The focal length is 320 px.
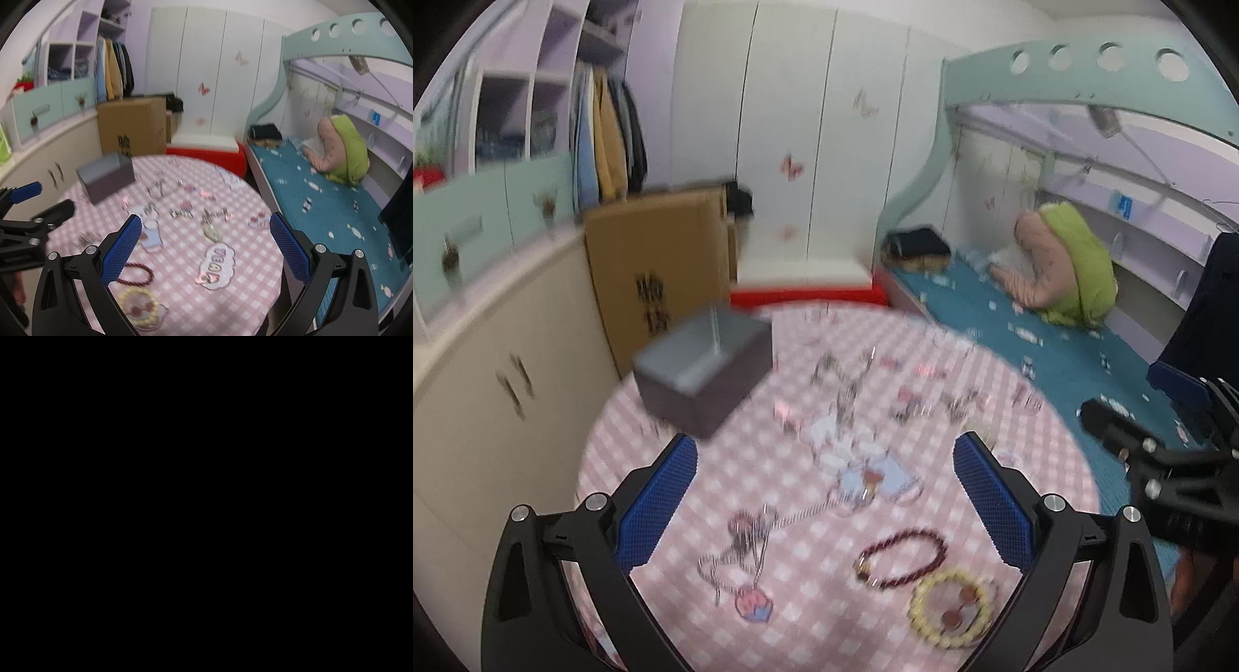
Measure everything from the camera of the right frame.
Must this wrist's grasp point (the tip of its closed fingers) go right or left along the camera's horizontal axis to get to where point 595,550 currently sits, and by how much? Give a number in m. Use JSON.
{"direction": "left", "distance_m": 0.051}

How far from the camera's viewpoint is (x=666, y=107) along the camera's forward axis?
103.8 cm

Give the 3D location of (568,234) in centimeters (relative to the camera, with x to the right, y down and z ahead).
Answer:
(-86.1, -37.2, 74.8)

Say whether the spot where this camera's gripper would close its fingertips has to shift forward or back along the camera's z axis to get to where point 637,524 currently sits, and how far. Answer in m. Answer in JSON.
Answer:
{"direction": "back", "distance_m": 0.068}

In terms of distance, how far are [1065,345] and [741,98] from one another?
6.082 feet

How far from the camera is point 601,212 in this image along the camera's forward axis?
728mm

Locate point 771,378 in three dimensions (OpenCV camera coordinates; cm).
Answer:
(-6.8, 3.8, 37.9)

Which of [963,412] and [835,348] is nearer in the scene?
[963,412]

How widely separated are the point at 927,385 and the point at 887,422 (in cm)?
8.9

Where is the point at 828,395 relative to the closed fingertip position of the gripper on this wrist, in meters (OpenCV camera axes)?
(0.001, 0.021, 0.230)

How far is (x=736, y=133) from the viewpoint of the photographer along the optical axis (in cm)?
124.8

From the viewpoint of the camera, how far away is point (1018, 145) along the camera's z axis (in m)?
1.46

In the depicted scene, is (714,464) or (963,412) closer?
(714,464)

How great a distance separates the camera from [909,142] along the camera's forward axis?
1421mm

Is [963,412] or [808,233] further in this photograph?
[808,233]

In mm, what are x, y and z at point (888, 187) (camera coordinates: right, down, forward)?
(330, -857, 1557)

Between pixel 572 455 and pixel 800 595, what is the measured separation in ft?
2.88

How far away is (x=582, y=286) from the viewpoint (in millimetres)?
777

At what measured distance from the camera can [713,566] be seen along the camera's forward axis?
18.6 cm

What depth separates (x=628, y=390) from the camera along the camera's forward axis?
1.088ft

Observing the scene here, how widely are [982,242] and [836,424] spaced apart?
6.404 feet

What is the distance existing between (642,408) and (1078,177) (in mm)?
2343

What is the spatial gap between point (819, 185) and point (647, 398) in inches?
58.95

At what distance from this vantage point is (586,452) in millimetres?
246

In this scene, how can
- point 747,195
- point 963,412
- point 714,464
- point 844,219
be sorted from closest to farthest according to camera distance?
point 714,464
point 963,412
point 747,195
point 844,219

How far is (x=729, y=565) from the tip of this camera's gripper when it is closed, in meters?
0.16

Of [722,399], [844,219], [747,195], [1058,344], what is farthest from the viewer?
[844,219]
